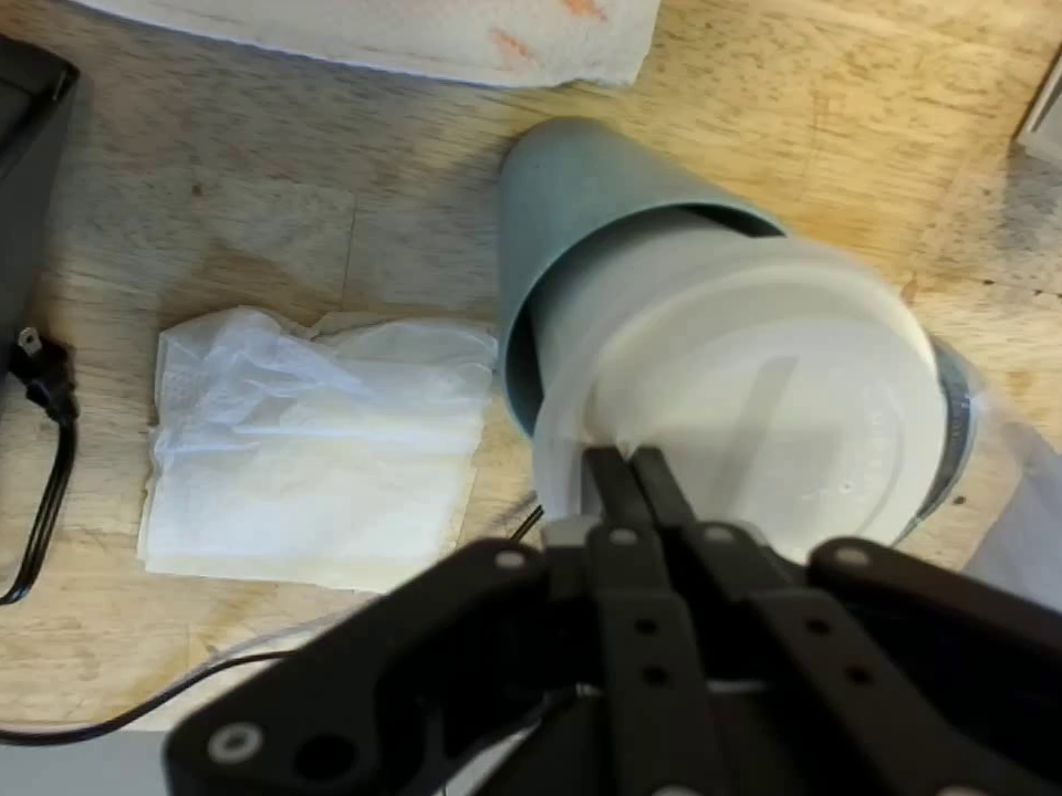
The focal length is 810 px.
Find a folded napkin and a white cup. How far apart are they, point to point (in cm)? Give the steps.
Folded napkin: pixel (309, 441), depth ≈ 37.0 cm
White cup: pixel (762, 410), depth ≈ 16.5 cm
Gap in the image plane ≈ 13.6 cm
Depth gap = 37.0 - 16.5 = 20.5 cm
Straight-line distance = √(gap in the image plane² + depth gap²) = √(13.6² + 20.5²) = 24.6 cm
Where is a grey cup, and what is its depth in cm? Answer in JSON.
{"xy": [591, 182], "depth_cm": 21.9}
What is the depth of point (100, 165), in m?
0.295
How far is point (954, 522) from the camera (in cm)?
47.0
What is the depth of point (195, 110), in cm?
28.8
